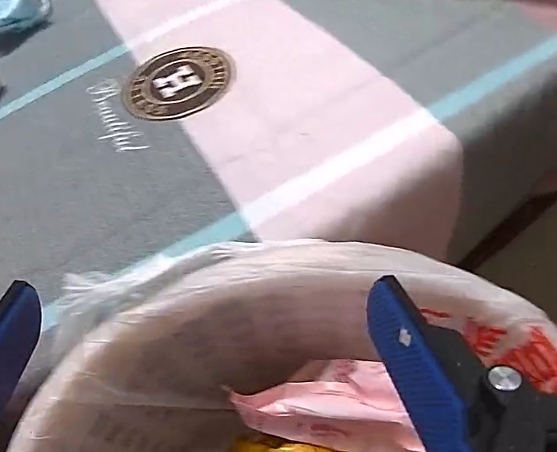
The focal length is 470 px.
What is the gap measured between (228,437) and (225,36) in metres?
0.306

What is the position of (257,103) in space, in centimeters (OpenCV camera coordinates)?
(-1.3, -8.0, 30.0)

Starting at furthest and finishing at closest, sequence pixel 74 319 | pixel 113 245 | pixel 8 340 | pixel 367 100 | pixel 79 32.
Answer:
pixel 79 32 > pixel 367 100 > pixel 113 245 > pixel 74 319 > pixel 8 340

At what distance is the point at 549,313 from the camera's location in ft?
2.082

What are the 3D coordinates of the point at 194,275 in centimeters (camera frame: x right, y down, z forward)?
(-4.0, 2.4, 22.2)

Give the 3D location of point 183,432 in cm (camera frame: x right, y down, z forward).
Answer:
(-5.7, 13.6, 28.0)

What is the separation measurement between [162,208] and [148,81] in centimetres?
12.0

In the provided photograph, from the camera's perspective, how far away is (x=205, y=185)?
0.270m

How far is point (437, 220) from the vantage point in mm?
290

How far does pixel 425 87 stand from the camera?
11.40 inches

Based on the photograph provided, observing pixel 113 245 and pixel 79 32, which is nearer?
pixel 113 245

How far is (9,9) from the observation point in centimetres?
37.0

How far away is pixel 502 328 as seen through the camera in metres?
0.197

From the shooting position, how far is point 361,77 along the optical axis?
11.88 inches

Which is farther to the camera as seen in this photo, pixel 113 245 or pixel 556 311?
pixel 556 311

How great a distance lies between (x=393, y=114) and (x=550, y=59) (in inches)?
5.56

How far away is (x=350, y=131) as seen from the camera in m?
0.278

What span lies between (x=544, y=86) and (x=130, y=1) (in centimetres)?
37.4

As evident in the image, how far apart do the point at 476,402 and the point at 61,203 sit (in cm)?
26.8

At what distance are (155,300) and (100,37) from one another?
0.906ft

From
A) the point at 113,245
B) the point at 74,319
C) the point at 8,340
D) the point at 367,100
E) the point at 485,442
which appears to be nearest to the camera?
the point at 485,442

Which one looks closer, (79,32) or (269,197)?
(269,197)

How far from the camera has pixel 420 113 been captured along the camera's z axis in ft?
0.915
